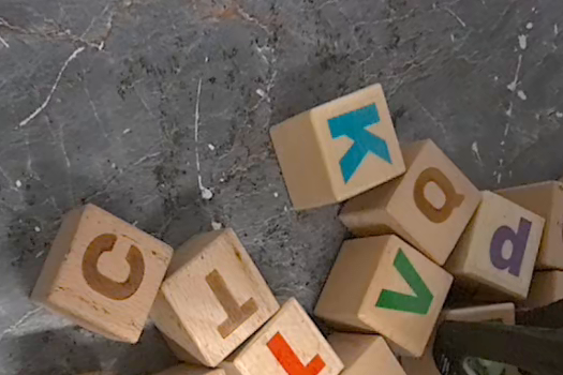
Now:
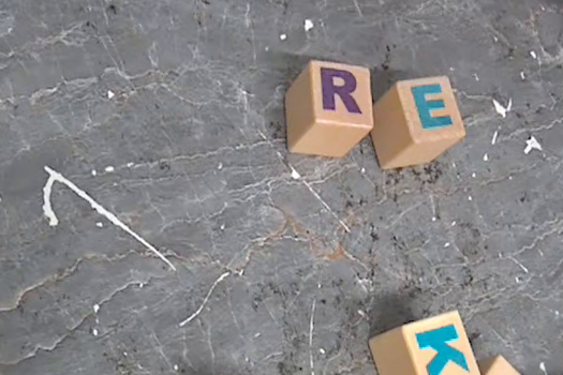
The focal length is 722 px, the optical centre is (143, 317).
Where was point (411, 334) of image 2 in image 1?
[321, 120]
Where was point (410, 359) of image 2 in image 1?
[319, 152]
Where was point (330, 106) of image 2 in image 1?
out of view
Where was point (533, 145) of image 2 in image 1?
out of view
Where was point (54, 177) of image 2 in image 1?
out of view
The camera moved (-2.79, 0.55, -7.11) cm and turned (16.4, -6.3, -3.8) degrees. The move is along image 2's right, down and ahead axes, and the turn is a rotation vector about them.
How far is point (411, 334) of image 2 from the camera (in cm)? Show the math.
Same point in image 1: (321, 120)
Lens distortion: small, but non-square pixels can throw off triangulation
Estimated depth ≈ 30.3 cm
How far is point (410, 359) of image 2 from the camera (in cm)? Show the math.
Same point in image 1: (319, 152)
Lens distortion: small, but non-square pixels can throw off triangulation
Estimated depth ≈ 30.3 cm
